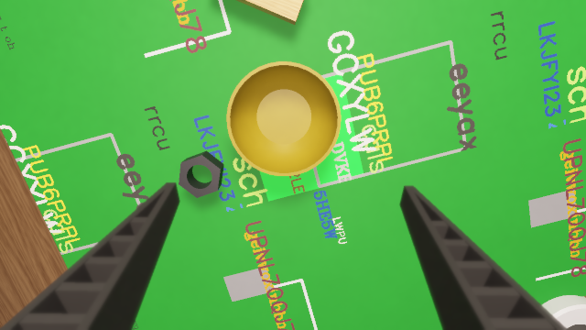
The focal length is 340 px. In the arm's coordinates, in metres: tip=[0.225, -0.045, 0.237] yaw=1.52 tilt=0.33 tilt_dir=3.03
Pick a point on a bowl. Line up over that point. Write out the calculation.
Bowl: at (283, 118)
Where the gripper would land: (286, 115)
Error right in the image ≈ -0.003 m
Error up in the image ≈ -0.003 m
Image right, in the arm's axes = (cos(yaw), sin(yaw)) = (cos(1.52), sin(1.52)) = (0.051, 0.999)
Image up, in the arm's axes = (-sin(yaw), cos(yaw)) = (-0.999, 0.051)
Move = error right × image right + error up × image up = -0.003 × (0.051, 0.999) + (-0.003) × (-0.999, 0.051) = (0.003, -0.003) m
Target = tip + move = (0.225, -0.045) + (0.003, -0.003) = (0.228, -0.048) m
Distance to move = √(0.003² + (-0.003)²) = 0.004 m
Already lined up (within 0.02 m)? 0.004 < 0.02, so yes
